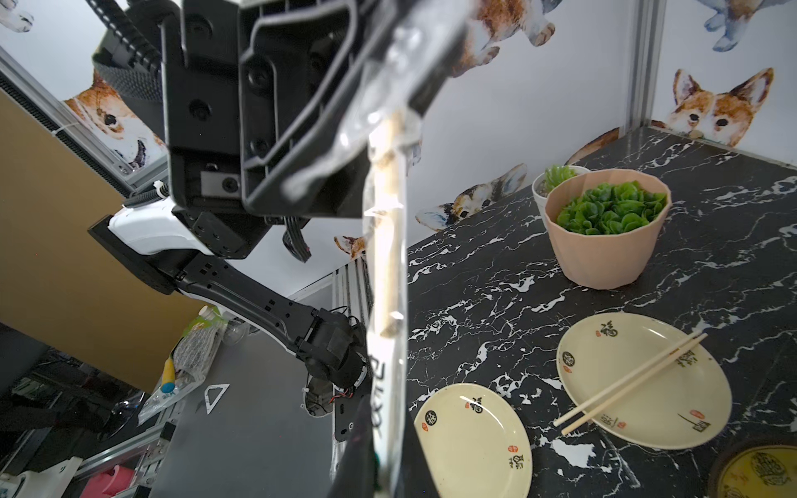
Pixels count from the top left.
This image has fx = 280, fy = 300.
Operator: Say the depth of the pink plant pot located at (602,262).
Robot: 369 millimeters.
Operator: What lateral and vertical jog brings the TCP onto the line toward the cream plate located at (673,412)?
Robot: 304 millimeters to the right; 186 millimeters down.
Operator: How far left or right should I steer the arm to line up with the pink plant pot located at (602,262)?
Robot: 283 millimeters to the right.
